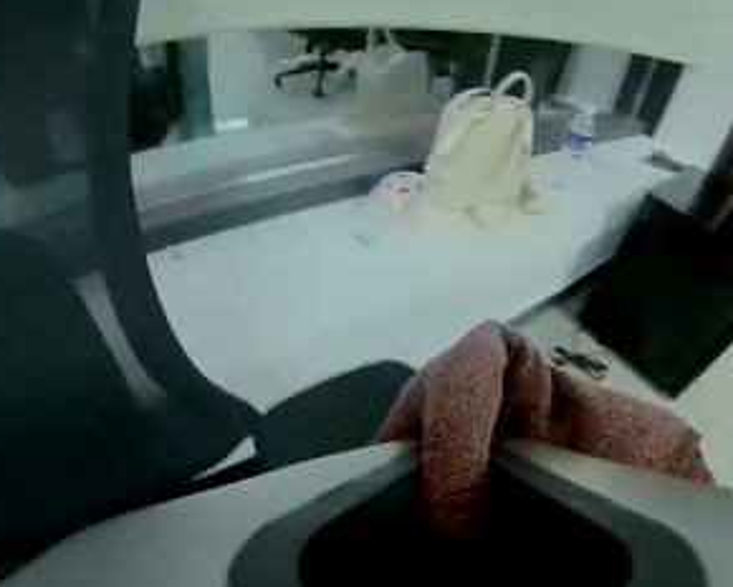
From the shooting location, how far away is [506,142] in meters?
0.681

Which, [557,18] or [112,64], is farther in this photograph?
[557,18]

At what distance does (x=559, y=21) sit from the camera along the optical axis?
0.564 meters

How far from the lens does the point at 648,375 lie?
2.962 feet

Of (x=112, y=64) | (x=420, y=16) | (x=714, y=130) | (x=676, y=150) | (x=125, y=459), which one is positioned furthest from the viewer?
(x=676, y=150)

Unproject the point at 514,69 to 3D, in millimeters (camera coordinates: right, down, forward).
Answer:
(342, -545, 780)

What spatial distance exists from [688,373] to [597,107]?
117.0 cm

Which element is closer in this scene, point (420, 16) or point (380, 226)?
point (420, 16)

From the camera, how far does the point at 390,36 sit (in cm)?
88.7

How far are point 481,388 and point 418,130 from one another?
96.8cm

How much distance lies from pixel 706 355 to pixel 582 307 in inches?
15.00

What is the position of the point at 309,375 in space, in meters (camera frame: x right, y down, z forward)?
(-0.085, 0.122, 0.574)

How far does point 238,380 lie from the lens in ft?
1.724

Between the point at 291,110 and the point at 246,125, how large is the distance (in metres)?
0.145

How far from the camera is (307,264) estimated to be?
66.6cm

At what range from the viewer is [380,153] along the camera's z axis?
0.855 m

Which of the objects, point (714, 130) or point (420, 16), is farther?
point (714, 130)

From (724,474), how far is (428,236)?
102.3cm

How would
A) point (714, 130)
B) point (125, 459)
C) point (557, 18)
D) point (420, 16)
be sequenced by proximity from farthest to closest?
point (714, 130) > point (557, 18) > point (420, 16) > point (125, 459)

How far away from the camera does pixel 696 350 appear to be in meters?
0.741

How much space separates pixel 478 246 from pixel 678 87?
51.50 inches

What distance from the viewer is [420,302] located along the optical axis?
0.647 metres

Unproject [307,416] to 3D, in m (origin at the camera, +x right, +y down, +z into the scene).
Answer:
(-0.026, 0.053, 0.165)
